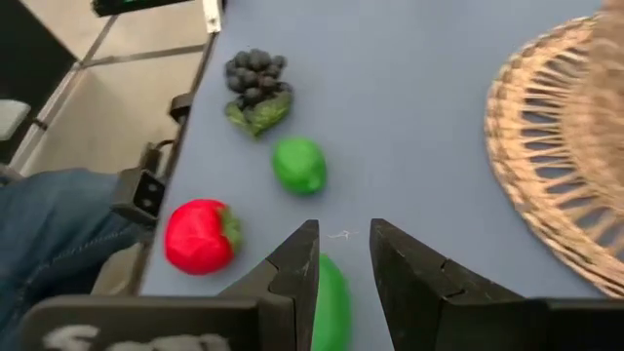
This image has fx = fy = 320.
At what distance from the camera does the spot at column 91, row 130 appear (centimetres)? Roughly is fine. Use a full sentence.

The spot at column 91, row 130 is at a depth of 177 cm.

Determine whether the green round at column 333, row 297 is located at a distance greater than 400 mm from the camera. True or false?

false

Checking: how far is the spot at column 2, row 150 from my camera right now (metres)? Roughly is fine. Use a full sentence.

The distance between the lens and the spot at column 2, row 150 is 1.65 m.

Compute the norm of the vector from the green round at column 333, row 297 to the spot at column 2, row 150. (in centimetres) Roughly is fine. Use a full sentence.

distance from the green round at column 333, row 297 to the spot at column 2, row 150 is roughly 220 cm

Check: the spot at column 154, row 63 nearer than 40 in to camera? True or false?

false

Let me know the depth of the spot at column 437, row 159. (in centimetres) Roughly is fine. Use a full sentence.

Seen from the camera, the spot at column 437, row 159 lies at a depth of 31 cm.

